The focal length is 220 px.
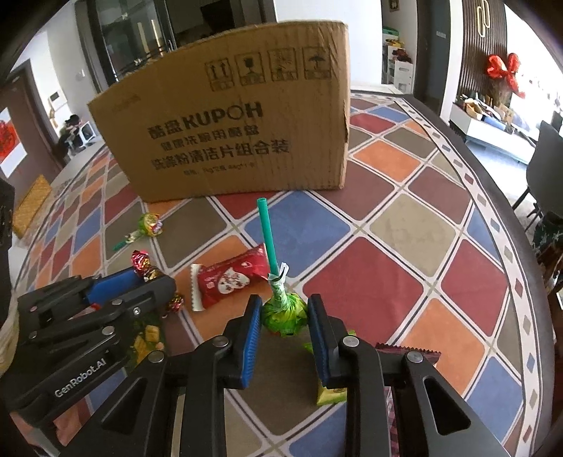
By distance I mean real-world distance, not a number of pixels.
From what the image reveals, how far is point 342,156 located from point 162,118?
15.0 cm

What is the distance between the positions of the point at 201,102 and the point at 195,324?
160 mm

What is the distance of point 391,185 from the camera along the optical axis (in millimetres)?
195

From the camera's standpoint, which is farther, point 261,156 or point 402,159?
point 402,159

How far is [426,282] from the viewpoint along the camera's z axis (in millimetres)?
133

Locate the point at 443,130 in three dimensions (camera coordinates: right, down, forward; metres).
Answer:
(0.279, -0.197, 0.267)

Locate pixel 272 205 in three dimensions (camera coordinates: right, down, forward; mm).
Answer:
(-11, -34, 196)

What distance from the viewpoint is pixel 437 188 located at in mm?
187

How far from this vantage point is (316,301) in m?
0.107

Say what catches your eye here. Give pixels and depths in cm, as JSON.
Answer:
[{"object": "cardboard box", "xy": [239, 123], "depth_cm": 14.1}]

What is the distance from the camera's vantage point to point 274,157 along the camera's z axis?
16.8cm

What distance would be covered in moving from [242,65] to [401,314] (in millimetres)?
193

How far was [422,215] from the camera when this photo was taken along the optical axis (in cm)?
16.9

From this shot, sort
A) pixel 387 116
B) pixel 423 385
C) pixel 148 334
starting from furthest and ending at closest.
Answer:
pixel 387 116
pixel 148 334
pixel 423 385

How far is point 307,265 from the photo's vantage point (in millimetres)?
156

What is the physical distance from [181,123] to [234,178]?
0.236ft

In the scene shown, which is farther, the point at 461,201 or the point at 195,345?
the point at 461,201

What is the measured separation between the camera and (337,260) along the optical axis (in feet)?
0.509
